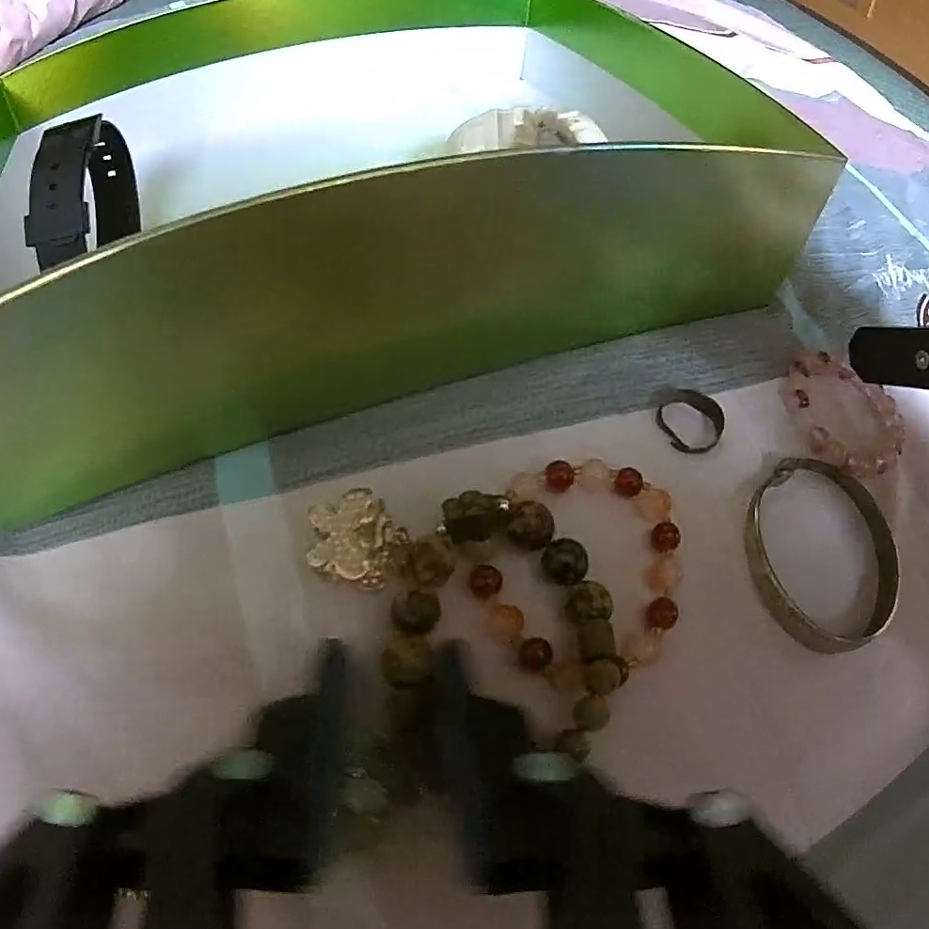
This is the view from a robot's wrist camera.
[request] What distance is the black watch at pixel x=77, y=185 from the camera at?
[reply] Around 130mm
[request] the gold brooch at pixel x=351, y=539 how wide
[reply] Around 23mm
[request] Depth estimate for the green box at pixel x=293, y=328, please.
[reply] Around 119mm
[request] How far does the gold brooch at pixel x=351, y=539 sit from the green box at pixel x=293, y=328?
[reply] Around 51mm
